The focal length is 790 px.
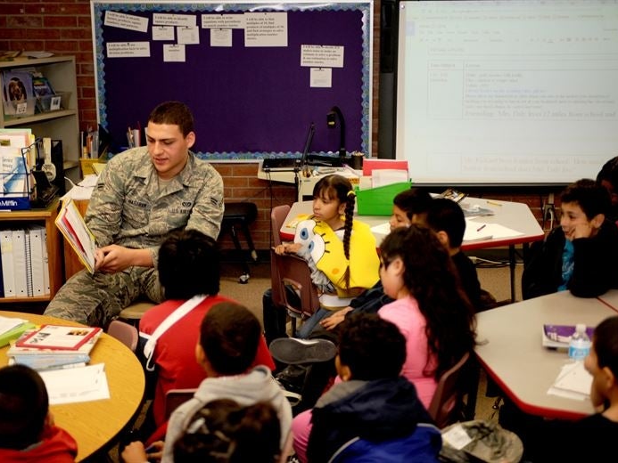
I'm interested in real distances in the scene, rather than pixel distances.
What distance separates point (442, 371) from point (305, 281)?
108 cm

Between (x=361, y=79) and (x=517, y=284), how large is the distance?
176cm

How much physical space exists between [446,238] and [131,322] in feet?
5.12

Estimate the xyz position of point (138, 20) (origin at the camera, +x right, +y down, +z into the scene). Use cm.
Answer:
(-116, -144, 541)

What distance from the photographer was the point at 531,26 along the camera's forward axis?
5.38 metres

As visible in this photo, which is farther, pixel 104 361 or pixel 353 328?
pixel 104 361

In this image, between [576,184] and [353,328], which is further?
[576,184]

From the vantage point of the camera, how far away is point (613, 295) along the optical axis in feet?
9.74

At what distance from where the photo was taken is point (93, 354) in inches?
97.5

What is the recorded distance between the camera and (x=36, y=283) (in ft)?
12.4

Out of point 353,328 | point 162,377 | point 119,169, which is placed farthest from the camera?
point 119,169

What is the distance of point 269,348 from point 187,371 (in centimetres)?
39

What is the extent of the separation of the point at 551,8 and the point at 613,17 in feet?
1.37

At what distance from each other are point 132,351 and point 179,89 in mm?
3301

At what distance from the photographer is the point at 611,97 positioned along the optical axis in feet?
18.0

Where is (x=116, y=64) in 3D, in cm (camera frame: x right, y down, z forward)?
(-134, -116, 550)

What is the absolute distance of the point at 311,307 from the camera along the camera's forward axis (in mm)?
3381

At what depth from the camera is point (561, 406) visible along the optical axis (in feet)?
7.07

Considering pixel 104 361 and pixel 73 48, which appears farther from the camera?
pixel 73 48

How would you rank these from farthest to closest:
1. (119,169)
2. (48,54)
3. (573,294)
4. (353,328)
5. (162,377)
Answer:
(48,54), (119,169), (573,294), (162,377), (353,328)

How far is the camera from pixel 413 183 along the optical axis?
5541 millimetres

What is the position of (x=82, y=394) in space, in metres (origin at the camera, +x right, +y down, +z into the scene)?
(-0.64, 0.46, 2.22)

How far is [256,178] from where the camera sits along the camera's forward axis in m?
5.70
